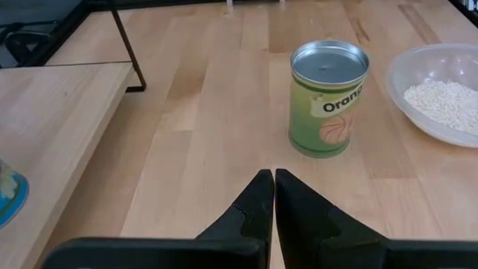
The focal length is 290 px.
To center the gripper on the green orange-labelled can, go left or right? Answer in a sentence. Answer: I'd say right.
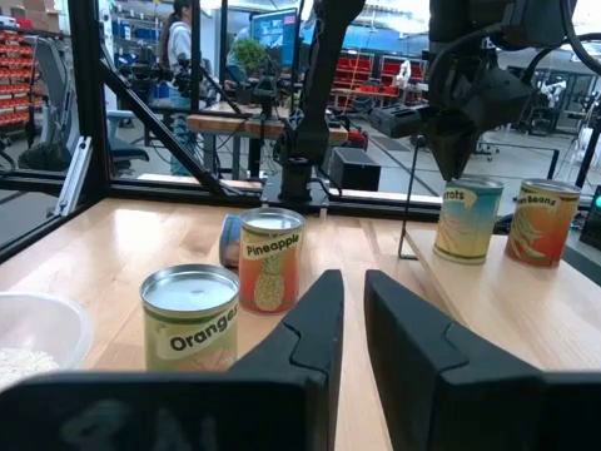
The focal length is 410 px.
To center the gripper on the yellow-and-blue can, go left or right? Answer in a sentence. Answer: I'd say right.
